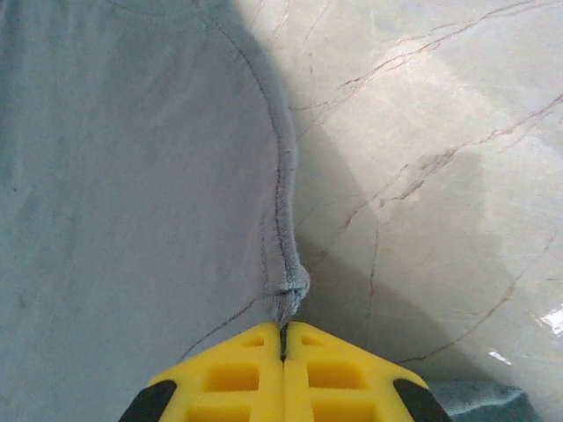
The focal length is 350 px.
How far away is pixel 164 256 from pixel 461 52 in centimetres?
17.8

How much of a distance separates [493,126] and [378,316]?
92 millimetres

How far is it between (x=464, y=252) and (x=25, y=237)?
285 millimetres

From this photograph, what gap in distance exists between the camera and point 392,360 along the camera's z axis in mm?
155

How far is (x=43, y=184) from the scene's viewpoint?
0.242 meters

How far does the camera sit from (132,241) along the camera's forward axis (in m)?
0.212

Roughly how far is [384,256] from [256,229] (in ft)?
0.209

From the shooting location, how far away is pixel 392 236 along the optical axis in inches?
5.96

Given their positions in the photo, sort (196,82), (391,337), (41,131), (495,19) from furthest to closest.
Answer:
(41,131), (196,82), (391,337), (495,19)

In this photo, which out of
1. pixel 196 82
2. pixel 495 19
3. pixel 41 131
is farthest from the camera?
pixel 41 131

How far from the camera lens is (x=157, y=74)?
19.7cm

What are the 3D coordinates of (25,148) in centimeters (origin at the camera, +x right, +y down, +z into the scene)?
(-18.2, -4.6, 24.7)

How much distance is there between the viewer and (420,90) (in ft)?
0.468

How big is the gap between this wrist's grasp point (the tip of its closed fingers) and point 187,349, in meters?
0.127

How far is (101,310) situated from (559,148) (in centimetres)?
25.7

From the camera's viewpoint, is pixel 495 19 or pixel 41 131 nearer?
pixel 495 19

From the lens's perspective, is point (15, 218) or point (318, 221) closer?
point (318, 221)

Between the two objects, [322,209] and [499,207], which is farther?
[322,209]

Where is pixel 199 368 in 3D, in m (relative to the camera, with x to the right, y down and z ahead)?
(-0.016, 0.032, 0.070)

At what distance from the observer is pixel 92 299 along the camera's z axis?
0.229 m

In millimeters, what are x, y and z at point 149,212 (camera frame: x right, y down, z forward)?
(-77, 0, 206)

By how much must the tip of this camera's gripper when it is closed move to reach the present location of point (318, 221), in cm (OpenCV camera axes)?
(1.8, -3.0, 7.2)

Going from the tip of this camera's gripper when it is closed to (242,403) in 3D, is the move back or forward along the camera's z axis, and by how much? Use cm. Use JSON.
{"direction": "back", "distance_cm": 3.5}

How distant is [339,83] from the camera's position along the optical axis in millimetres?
156

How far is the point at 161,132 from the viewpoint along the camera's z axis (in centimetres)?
19.9

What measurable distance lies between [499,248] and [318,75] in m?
0.107

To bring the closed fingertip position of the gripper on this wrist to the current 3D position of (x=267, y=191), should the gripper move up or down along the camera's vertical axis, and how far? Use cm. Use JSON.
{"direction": "up", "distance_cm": 4.6}
